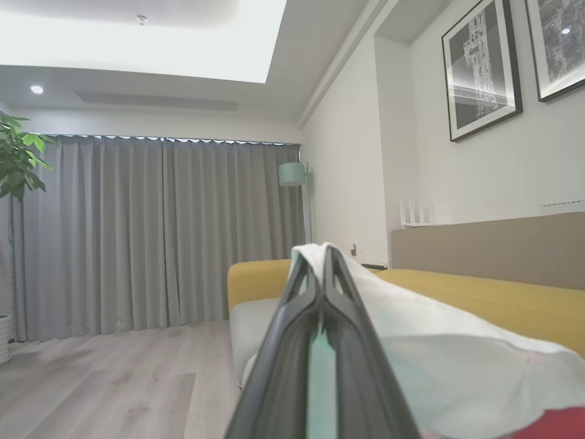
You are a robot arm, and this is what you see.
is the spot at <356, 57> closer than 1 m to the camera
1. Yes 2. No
2
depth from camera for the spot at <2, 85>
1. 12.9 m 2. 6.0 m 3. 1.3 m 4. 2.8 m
4
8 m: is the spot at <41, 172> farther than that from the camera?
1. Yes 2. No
2
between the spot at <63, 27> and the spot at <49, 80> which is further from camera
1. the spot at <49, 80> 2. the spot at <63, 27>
1
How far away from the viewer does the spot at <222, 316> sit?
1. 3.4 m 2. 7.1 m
1
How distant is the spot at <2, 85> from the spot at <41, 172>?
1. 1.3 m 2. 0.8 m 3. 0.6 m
2
